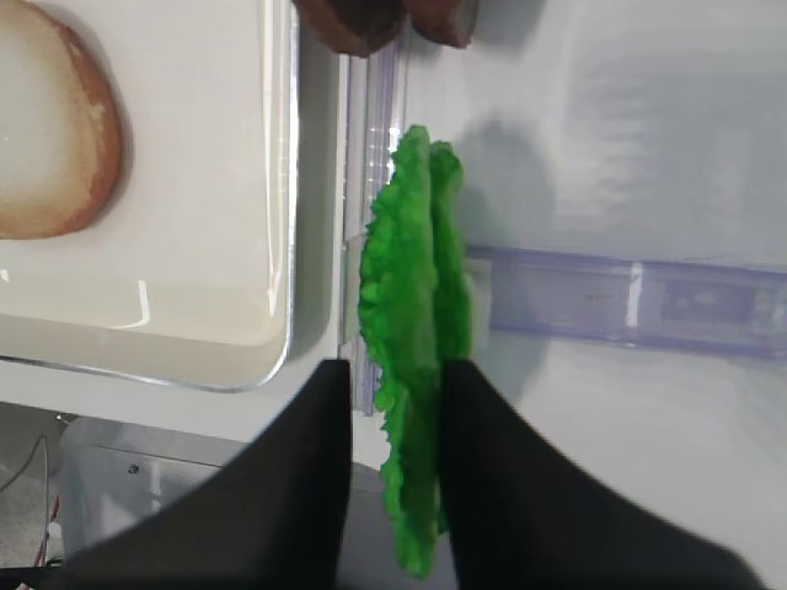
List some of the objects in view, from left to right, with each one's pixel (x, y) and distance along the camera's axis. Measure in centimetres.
1. bread slice: [60, 143], 24.0 cm
2. white tray: [185, 277], 26.2 cm
3. brown food piece: [355, 27], 16.6 cm

